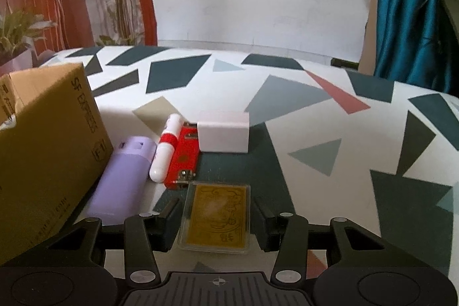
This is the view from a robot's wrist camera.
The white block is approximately 4.6 centimetres in width.
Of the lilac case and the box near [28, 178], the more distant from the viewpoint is the lilac case.
